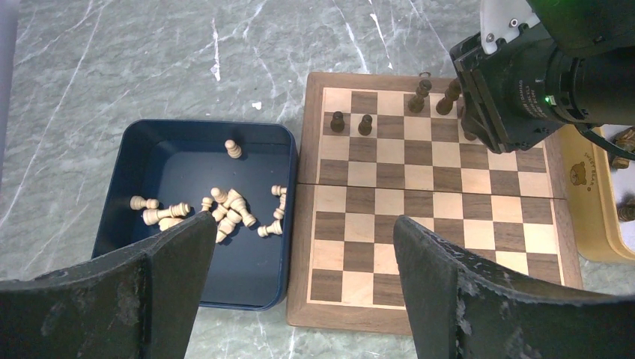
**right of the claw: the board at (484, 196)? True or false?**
True

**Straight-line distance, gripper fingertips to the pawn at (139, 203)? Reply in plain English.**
Straight-line range from the fingertips to the pawn at (139, 203): 28.7 cm.

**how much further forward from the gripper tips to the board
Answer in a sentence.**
For the fingertips to be even with the board, the arm must advance 12.5 cm.

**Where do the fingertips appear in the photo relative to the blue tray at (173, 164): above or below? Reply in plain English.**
The fingertips appear below the blue tray at (173, 164) in the photo.

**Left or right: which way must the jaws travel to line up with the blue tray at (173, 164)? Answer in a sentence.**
In the photo, the blue tray at (173, 164) is found to the left of the gripper.

